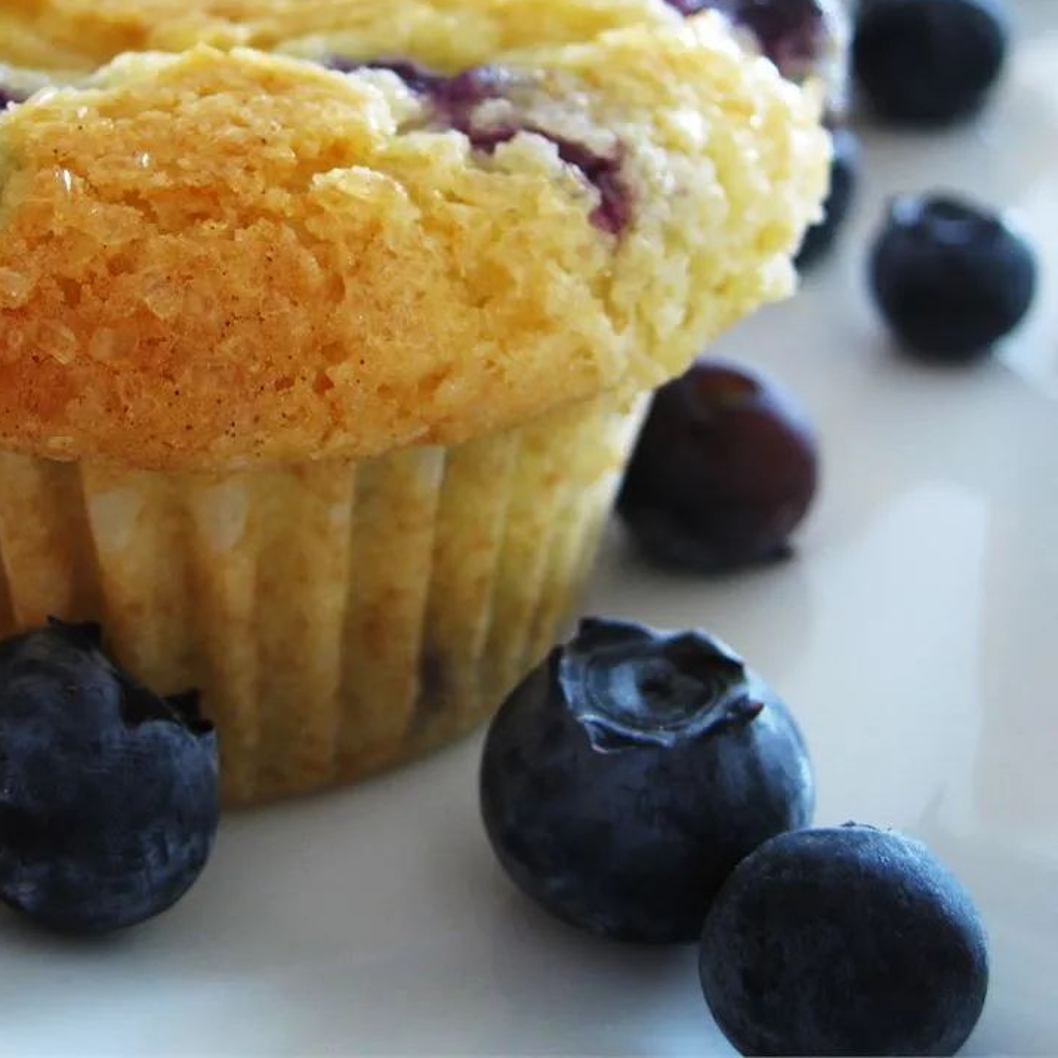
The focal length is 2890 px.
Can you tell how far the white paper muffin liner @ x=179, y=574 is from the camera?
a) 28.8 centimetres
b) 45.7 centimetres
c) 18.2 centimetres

c

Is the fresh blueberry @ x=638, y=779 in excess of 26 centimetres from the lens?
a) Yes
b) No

b

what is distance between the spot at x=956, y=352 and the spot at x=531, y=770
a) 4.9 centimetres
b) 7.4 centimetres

b

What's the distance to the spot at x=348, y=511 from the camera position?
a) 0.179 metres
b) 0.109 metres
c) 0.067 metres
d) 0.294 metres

a

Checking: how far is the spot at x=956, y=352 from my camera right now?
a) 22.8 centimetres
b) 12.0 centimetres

a

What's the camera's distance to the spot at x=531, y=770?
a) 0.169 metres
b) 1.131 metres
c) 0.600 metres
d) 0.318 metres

a

